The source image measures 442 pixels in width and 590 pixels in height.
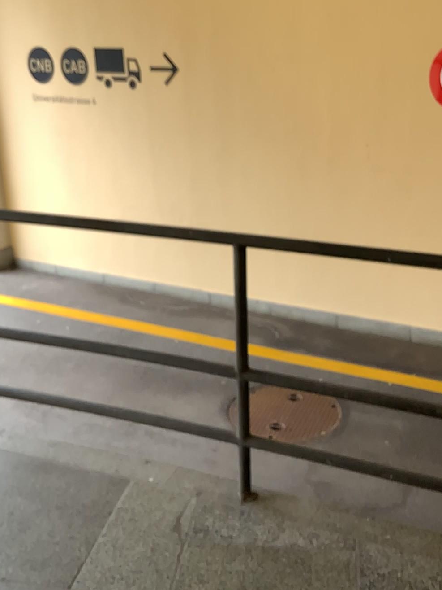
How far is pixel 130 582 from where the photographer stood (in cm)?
213

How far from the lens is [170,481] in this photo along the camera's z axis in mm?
2592

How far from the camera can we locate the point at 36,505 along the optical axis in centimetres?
247

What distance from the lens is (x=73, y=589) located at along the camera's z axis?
2.11m

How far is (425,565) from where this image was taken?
212cm

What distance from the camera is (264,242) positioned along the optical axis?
2165mm

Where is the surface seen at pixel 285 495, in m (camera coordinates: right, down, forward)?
(0.23, 0.72, 2.60)

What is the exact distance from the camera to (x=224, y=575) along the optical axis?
2134 mm

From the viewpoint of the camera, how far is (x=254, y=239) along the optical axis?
2133mm

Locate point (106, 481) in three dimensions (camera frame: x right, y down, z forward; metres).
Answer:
(-0.40, 0.66, 2.58)

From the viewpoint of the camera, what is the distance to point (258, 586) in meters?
2.09

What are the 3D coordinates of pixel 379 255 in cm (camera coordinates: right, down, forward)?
(43, -11, 195)
